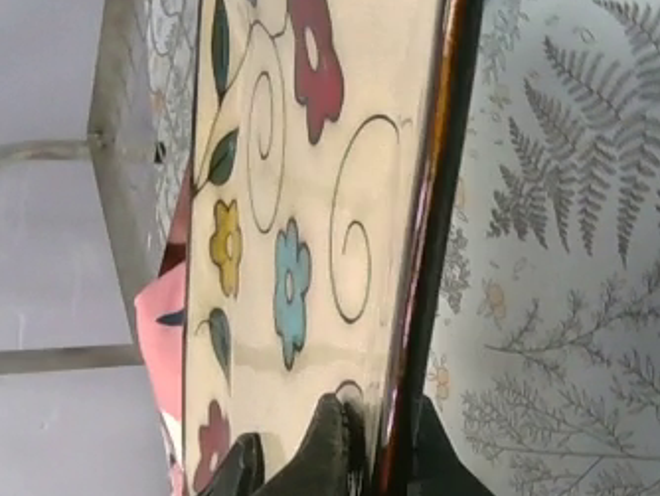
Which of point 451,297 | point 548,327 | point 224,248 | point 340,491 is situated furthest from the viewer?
point 451,297

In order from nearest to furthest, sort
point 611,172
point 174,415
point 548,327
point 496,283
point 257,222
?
point 257,222 < point 611,172 < point 548,327 < point 496,283 < point 174,415

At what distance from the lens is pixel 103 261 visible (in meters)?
0.888

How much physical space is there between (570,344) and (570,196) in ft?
0.197

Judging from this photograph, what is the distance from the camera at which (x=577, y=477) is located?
0.304 metres

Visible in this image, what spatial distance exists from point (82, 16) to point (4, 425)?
0.457 meters

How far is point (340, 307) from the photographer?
141mm

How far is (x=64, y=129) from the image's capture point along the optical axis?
0.881 metres

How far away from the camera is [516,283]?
1.109 ft

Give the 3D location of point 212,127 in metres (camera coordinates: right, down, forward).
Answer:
(-0.036, -0.037, 0.250)

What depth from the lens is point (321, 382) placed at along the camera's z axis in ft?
0.507

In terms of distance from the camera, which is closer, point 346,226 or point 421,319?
point 421,319

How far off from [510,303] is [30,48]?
714 millimetres

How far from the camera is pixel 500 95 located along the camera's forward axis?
34.8 cm

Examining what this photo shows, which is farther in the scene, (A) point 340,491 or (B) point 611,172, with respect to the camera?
(B) point 611,172

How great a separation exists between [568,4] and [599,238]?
0.094 m

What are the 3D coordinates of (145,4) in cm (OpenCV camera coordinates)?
(-17.1, -22.6, 75.8)

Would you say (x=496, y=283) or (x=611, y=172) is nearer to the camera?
(x=611, y=172)

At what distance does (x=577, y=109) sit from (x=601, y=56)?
0.022m

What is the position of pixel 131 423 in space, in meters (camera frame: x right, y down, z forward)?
(-0.223, 0.199, 0.880)

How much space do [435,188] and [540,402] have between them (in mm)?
252

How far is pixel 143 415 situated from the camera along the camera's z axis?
0.886 m

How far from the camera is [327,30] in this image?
0.483ft
